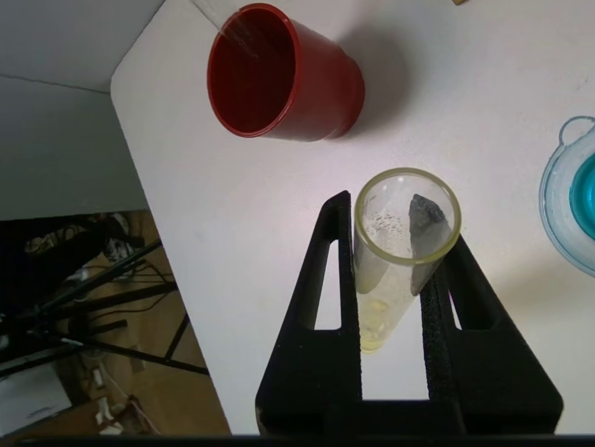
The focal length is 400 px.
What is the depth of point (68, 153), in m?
0.622
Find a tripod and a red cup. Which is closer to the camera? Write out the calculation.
Tripod: at (38, 323), depth: about 111.9 cm
Red cup: at (292, 98), depth: about 23.8 cm
Depths: 23.8 < 111.9
Closer to the camera: red cup
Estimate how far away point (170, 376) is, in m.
1.854
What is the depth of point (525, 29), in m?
0.252
